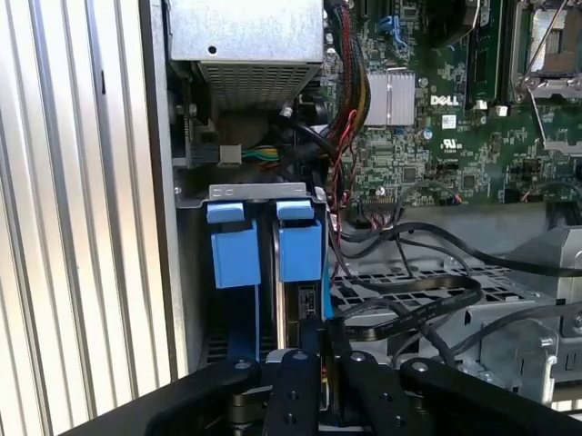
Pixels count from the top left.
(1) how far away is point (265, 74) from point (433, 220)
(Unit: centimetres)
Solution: 24 centimetres
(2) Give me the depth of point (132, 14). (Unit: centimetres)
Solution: 28 centimetres
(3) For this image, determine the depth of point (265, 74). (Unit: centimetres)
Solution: 17 centimetres
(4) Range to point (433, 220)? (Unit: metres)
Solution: 0.34 metres
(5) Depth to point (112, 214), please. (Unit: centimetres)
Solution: 29 centimetres
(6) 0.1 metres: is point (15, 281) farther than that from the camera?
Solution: yes
